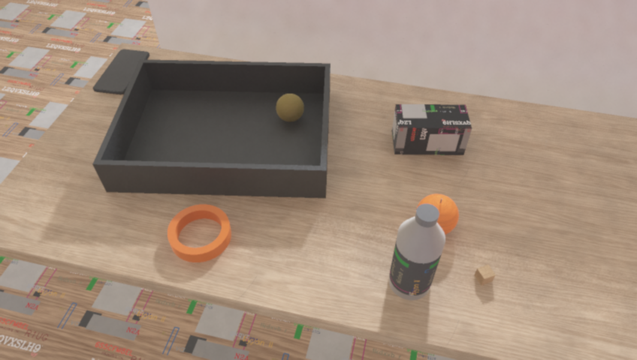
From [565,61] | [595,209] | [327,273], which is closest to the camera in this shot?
[327,273]

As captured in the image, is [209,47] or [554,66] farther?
[209,47]

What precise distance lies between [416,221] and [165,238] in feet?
1.42

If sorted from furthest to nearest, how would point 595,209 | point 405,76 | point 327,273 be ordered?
point 405,76
point 595,209
point 327,273

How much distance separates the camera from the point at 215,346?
1405mm

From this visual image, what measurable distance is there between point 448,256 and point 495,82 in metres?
0.61

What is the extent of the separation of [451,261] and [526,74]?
630 mm

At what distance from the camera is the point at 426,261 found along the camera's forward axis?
0.69 meters

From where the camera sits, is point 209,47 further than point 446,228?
Yes

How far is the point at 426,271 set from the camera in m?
0.72

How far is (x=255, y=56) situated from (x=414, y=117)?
605 millimetres

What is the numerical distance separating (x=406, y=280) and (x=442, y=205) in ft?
0.49

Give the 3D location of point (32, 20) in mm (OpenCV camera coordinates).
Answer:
(-1405, -785, 2492)

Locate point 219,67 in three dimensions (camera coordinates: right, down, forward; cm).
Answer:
(-20.6, -23.4, 105.8)

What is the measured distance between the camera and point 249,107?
3.511 ft

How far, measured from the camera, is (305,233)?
2.827 ft

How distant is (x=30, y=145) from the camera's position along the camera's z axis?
1.92 m

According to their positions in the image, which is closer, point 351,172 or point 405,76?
point 351,172

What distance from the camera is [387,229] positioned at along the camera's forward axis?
866 mm

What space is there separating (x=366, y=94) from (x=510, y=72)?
39.3 cm

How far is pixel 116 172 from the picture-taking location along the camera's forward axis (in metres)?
0.88

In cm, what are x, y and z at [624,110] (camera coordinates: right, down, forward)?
(74.8, -17.0, 123.8)

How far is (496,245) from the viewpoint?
2.772 ft
